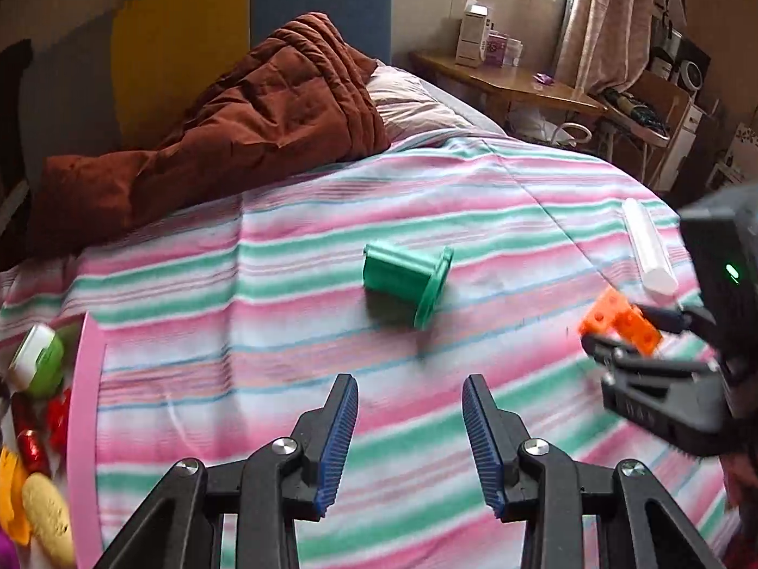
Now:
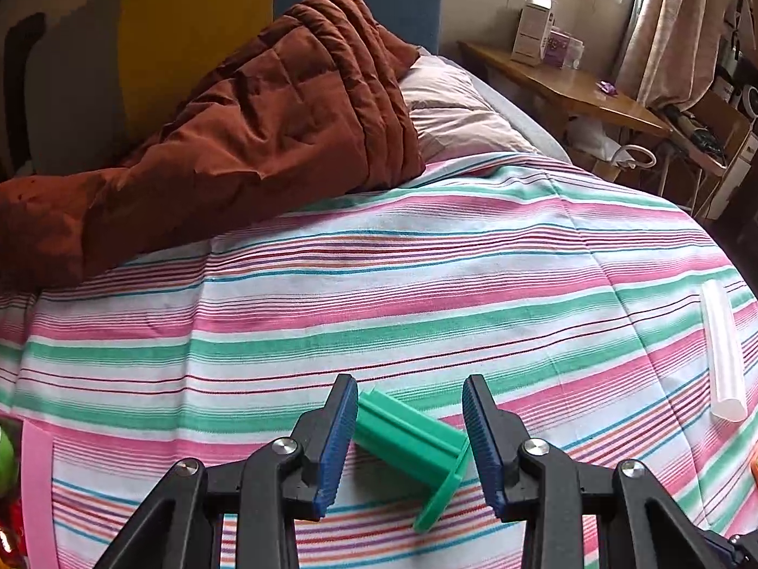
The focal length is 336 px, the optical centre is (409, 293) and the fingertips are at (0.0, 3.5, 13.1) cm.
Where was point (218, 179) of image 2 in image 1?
[248, 147]
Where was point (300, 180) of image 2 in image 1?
[304, 151]
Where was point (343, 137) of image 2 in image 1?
[333, 120]
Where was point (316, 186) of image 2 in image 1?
[316, 155]
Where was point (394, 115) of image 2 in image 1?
[365, 107]
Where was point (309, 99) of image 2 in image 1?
[304, 96]
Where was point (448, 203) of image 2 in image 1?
[411, 160]
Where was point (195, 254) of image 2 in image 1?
[228, 202]
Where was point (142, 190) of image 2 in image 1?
[186, 157]
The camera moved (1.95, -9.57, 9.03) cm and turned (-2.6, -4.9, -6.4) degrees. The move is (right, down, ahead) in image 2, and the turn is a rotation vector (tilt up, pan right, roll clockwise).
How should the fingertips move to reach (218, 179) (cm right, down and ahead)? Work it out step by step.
In image 1: (248, 147)
Lens distortion: large, but it has little effect on this depth
With the camera's turn undone = (248, 147) rotated by (2.6, 4.9, 6.4) degrees = (297, 119)
Parallax in x = 297 - 218 = 79 px
Pixels from centre = 297 - 409 = -112 px
Depth = (focal length × move right - pixels from centre × move ahead) / parallax = (336 × 1.95 - (-112) × 9.03) / 79 = (655.2 - (-1011.36)) / 79 = 1666.56 / 79 = 21.1 cm
Right of the camera ≈ -14.3 cm
Down from the camera ≈ -8.5 cm
From the fingertips = (right, down, depth) - fingertips = (-14.3, -8.5, 21.1) - (0.0, 3.5, 13.1) = (-14.3, -12.0, 8.0) cm
Would closing now pinch that exact spot? no
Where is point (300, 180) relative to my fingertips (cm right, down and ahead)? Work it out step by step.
In image 1: (304, 151)
Lens distortion: too large to triangulate
Depth by eye ≈ 24.3 cm
Right of the camera ≈ -8.5 cm
Down from the camera ≈ -8.9 cm
From the fingertips = (right, down, depth) - fingertips = (-8.5, -8.9, 24.3) - (0.0, 3.5, 13.1) = (-8.5, -12.4, 11.2) cm
Would closing now pinch that exact spot? no
